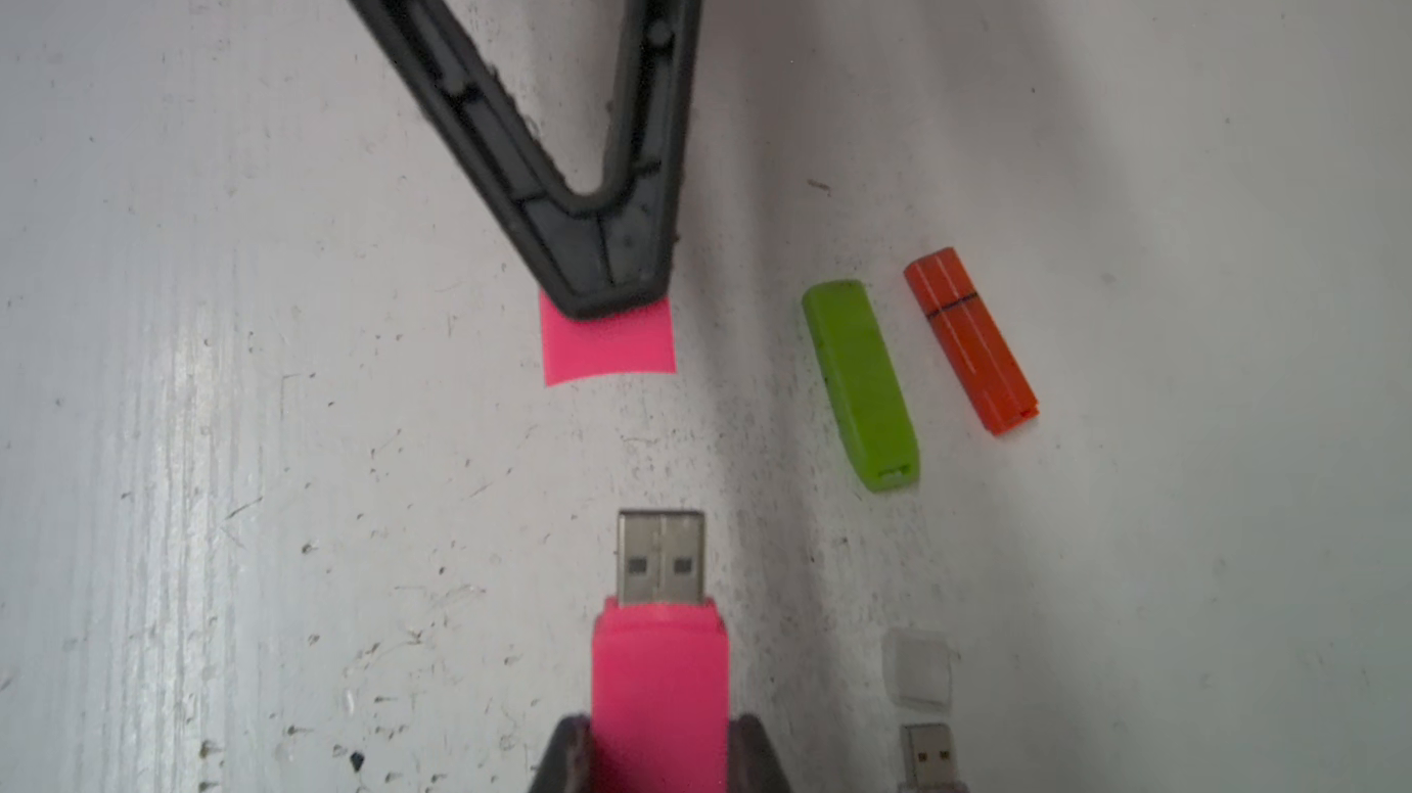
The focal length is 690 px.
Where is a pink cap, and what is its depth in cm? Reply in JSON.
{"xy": [608, 347], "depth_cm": 9.5}
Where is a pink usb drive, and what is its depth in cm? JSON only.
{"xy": [659, 677], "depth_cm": 9.1}
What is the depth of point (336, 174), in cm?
19.7
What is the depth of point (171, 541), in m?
0.161
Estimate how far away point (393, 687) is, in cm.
16.1
